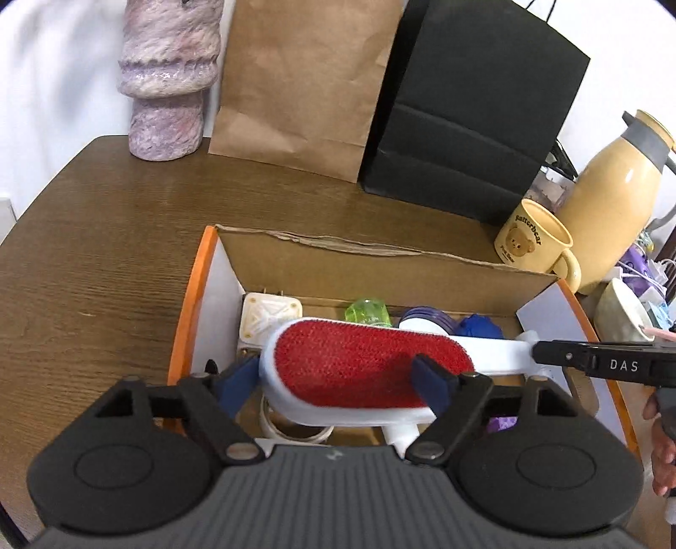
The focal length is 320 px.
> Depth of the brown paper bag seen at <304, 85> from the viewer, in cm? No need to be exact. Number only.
33
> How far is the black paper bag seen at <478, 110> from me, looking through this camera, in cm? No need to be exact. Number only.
33
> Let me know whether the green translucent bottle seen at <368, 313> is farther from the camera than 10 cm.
yep
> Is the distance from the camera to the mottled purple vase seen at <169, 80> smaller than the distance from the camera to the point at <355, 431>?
nope
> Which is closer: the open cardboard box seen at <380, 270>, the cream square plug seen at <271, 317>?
cream square plug
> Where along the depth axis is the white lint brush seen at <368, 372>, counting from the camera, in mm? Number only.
144
